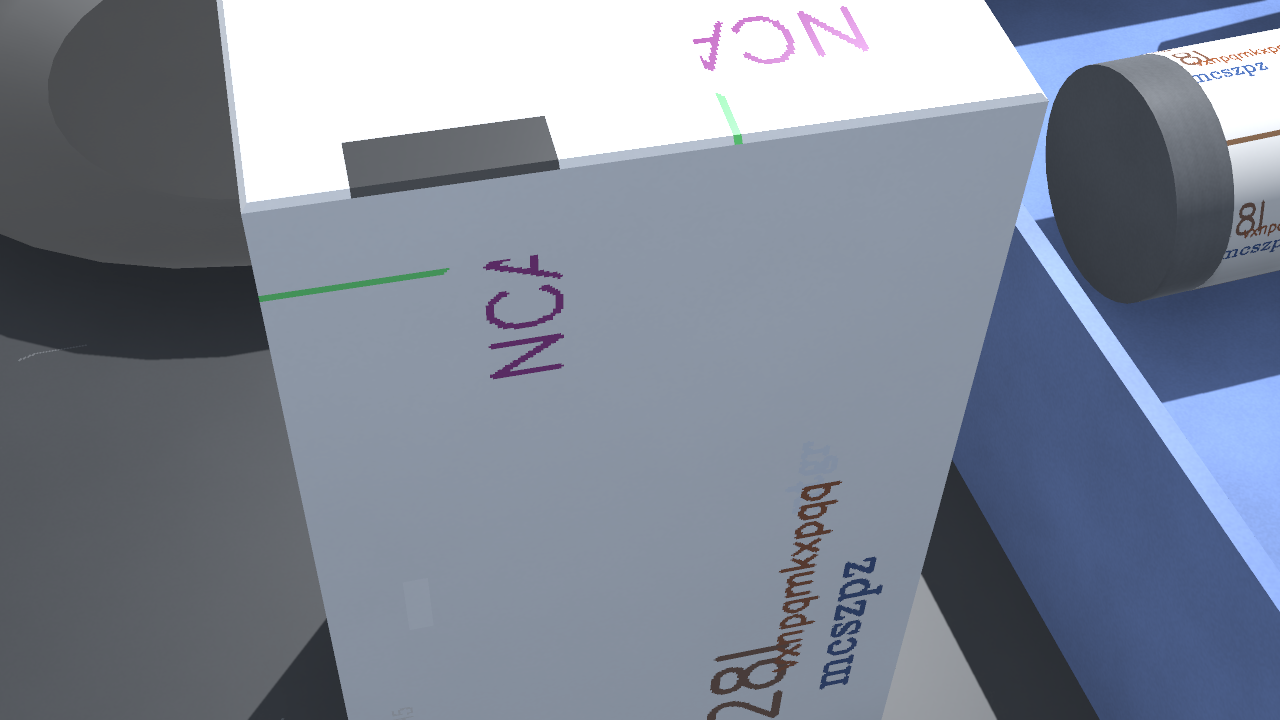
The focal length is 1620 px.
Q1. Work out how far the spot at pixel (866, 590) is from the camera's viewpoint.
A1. 27 cm

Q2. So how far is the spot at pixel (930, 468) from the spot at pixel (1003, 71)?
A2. 7 cm

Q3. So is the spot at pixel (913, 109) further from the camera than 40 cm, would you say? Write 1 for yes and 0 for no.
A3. 0

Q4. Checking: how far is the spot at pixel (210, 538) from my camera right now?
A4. 36 cm

